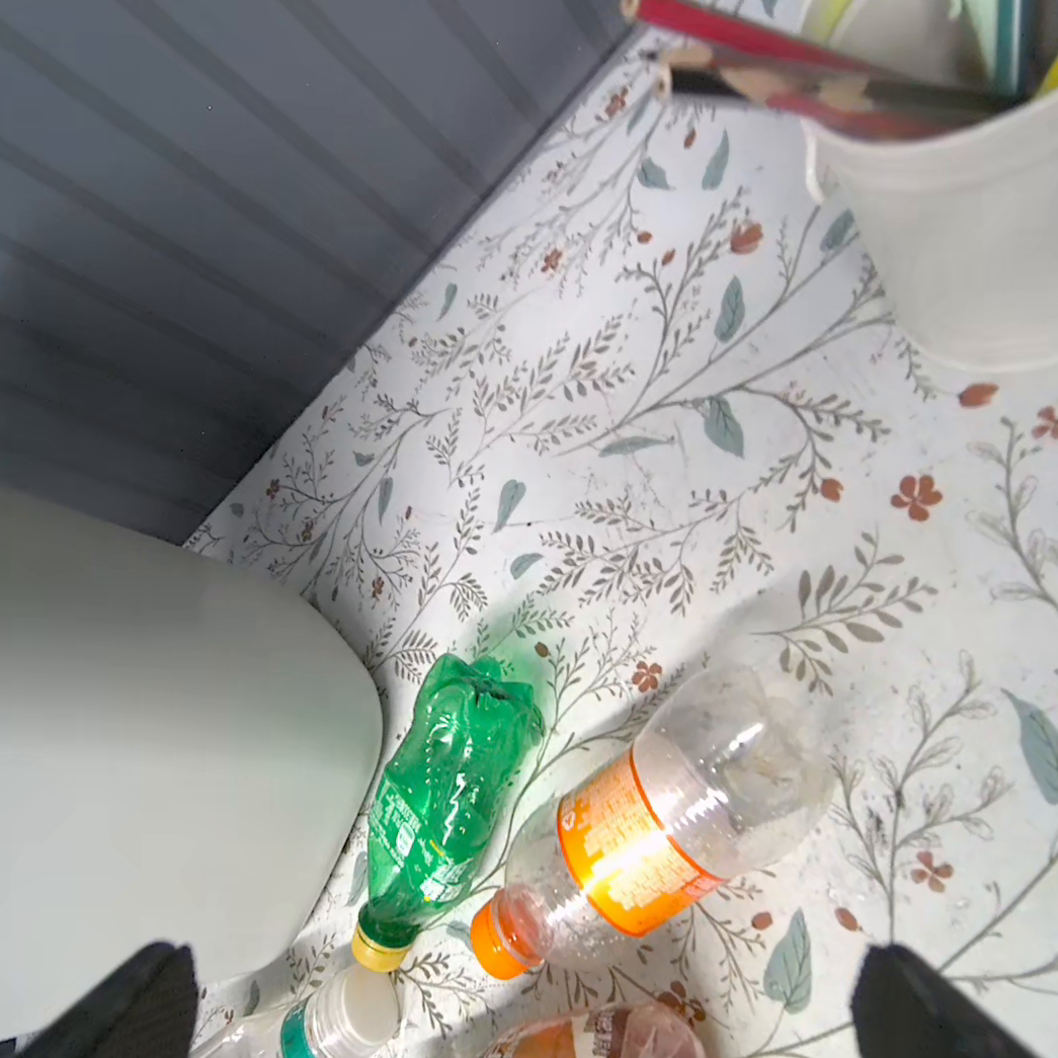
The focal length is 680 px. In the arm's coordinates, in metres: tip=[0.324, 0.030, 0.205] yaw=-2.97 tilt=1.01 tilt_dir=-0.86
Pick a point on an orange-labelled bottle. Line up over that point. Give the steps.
Orange-labelled bottle: pixel (650, 832)
Going straight down, the gripper lands at: (875, 903)
Gap right in the image: about -0.055 m
Gap up in the image: about 0.023 m
Image right, in the arm's axes = (cos(yaw), sin(yaw)) = (cos(-2.97), sin(-2.97)) = (-0.985, -0.171)
Image up, in the arm's axes = (-sin(yaw), cos(yaw)) = (0.171, -0.985)
Move = gap right * image right + gap up * image up = -0.055 * (-0.985, -0.171) + 0.023 * (0.171, -0.985) = (0.058, -0.013) m
Target = tip + move = (0.324, 0.030) + (0.058, -0.013) = (0.382, 0.017) m
Length of the move = sqrt(0.058^2 + (-0.013)^2) = 0.059 m
Already lined up (within 0.02 m)? 0.059 >= 0.02, so no
